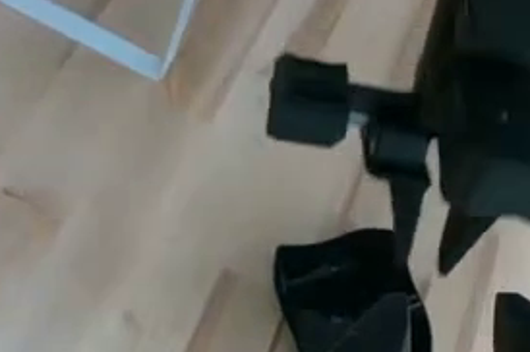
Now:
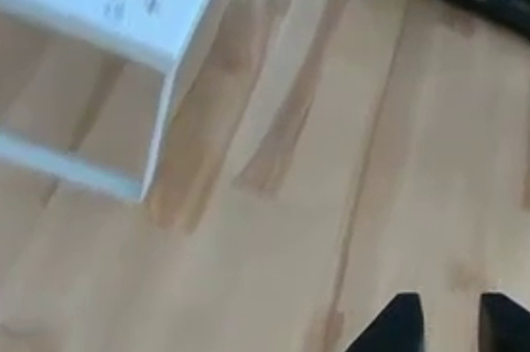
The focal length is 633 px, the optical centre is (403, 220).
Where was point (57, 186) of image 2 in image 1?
[73, 50]
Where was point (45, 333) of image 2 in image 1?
[49, 200]
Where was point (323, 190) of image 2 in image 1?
hidden
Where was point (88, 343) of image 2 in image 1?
[92, 216]
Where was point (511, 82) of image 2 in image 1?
out of view
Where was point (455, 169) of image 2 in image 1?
hidden
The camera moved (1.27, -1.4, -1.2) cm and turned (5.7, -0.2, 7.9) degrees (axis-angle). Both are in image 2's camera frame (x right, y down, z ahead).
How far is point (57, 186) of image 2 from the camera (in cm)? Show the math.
Match in image 1: (73, 50)
Lens distortion: small
Without the rotation = (73, 50) rotated by (-5.7, 0.2, -7.9) degrees = (66, 161)
Shift in y = 161 − 186 = -25 px
Pixels from centre = 161 − 220 = -59 px
Depth = (focal length × move down − pixels from centre × move ahead) / shift = (633 × (-1.4) − (-59) × (-1.2)) / (-25) = (-886.2 − 70.8) / (-25) = -957 / (-25) = 38.3 cm
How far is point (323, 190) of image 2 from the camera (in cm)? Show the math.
Match in image 1: hidden, so can't triangulate
Depth by eye ≈ 46.4 cm
